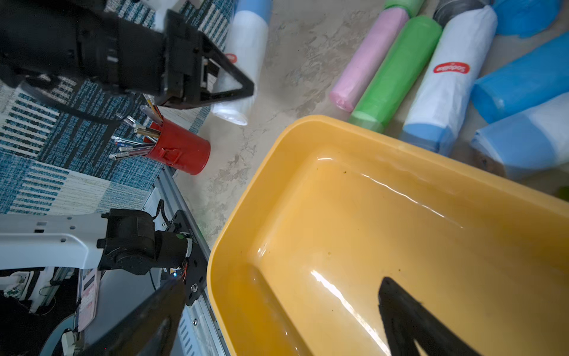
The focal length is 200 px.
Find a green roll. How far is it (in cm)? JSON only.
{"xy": [412, 51], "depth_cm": 22.9}
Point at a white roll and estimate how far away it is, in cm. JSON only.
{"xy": [247, 37], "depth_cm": 24.1}
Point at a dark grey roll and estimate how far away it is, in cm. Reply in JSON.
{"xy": [441, 17], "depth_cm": 23.1}
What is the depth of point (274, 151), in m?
0.259
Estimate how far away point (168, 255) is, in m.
0.367
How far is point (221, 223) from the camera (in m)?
0.387
